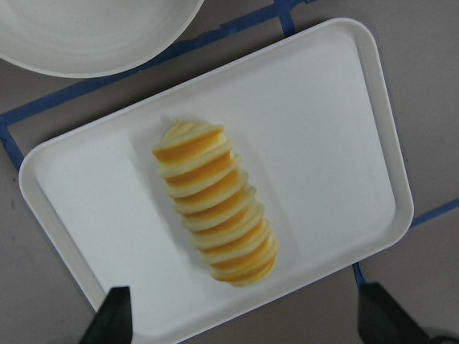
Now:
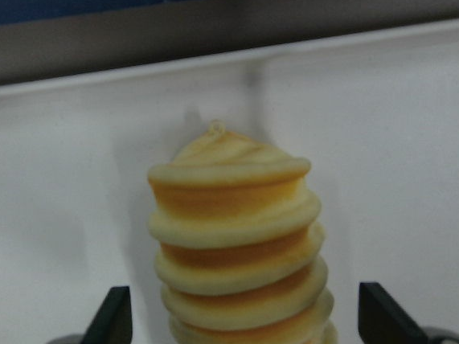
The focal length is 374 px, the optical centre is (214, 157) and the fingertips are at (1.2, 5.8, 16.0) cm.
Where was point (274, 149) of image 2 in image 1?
[204, 124]
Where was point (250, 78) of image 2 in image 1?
[187, 95]
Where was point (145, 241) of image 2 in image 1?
[158, 185]
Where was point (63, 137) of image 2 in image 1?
[107, 145]
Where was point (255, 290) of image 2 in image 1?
[211, 186]
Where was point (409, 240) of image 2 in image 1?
[290, 151]
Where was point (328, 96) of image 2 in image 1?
[226, 93]
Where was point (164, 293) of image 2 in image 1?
[174, 205]
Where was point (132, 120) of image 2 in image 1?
[137, 129]
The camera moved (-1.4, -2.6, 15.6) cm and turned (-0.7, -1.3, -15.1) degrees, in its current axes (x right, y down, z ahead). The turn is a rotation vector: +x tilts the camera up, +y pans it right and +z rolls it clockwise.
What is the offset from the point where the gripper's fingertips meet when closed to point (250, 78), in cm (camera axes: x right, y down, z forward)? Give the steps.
In image 1: (187, 95)
Lens distortion: small
Corrected for the turn = (187, 95) rotated by (0.7, 1.3, 15.1) degrees = (213, 87)
Shift in x = 213 - 250 = -37 px
Pixels from centre = 213 - 214 = -1 px
Depth = (focal length × move right - pixels from centre × move ahead) / shift = (374 × (-1.4) - (-1) × 15.6) / (-37) = (-523.6 - (-15.6)) / (-37) = -508 / (-37) = 13.7 cm
Right of the camera = (x - centre x) × depth / focal length = (250 - 214) × 13.7 / 374 = 1.3 cm
Down from the camera = (y - centre y) × depth / focal length = (78 - 157) × 13.7 / 374 = -2.9 cm
From the fingertips = (right, down, depth) - fingertips = (1.3, -2.9, 13.7) - (1.2, 5.8, 16.0) = (0.1, -8.7, -2.3) cm
Between the fingers? no
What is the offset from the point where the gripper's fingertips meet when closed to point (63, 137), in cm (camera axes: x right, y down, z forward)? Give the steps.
In image 1: (107, 145)
Lens distortion: small
Corrected for the turn = (107, 145) rotated by (0.7, 1.3, 15.1) degrees = (123, 114)
Shift in x = 123 - 63 = 60 px
Pixels from centre = 123 - 214 = -91 px
Depth = (focal length × move right - pixels from centre × move ahead) / shift = (374 × (-1.4) - (-91) × 15.6) / 60 = (-523.6 - (-1419.6)) / 60 = 896 / 60 = 14.9 cm
Right of the camera = (x - centre x) × depth / focal length = (63 - 214) × 14.9 / 374 = -6.0 cm
Down from the camera = (y - centre y) × depth / focal length = (137 - 157) × 14.9 / 374 = -0.8 cm
From the fingertips = (right, down, depth) - fingertips = (-6.0, -0.8, 14.9) - (1.2, 5.8, 16.0) = (-7.2, -6.6, -1.1) cm
Between the fingers? no
